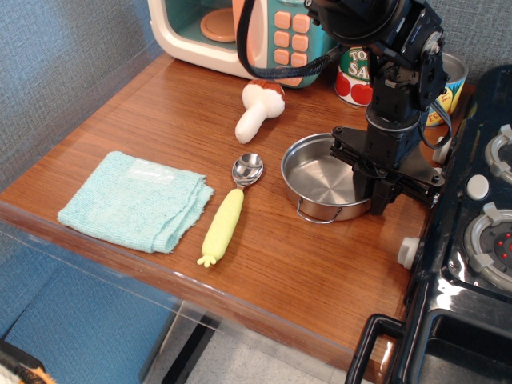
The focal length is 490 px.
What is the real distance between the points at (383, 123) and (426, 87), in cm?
4.1
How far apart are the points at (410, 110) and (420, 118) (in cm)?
3.0
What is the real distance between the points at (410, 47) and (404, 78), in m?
0.048
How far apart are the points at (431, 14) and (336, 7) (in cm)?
9.7
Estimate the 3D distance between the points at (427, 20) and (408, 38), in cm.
1.9
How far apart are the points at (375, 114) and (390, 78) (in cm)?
3.4
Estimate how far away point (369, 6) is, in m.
0.240
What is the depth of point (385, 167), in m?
0.394
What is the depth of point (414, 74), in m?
0.341
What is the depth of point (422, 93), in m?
0.330
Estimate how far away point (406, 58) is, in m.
0.297
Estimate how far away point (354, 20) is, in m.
0.240
